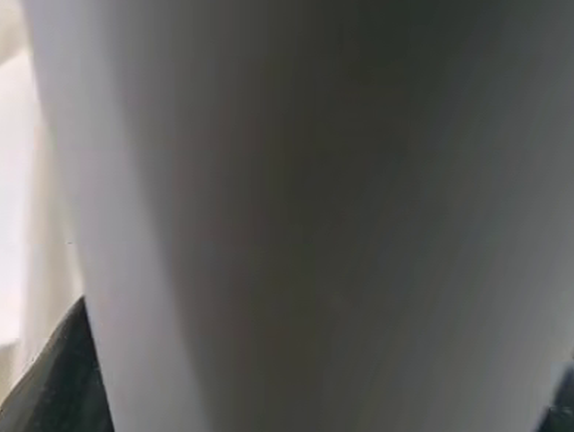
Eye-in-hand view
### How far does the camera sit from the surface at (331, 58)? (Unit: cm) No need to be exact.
approx. 4 centimetres

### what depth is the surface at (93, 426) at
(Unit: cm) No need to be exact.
approx. 6 centimetres

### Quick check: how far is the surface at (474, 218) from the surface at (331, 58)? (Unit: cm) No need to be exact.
approx. 2 centimetres

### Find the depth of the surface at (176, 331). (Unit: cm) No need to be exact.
approx. 6 centimetres

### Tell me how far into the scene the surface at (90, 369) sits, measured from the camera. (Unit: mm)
approx. 62 millimetres

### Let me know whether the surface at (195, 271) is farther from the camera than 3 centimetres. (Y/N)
Y

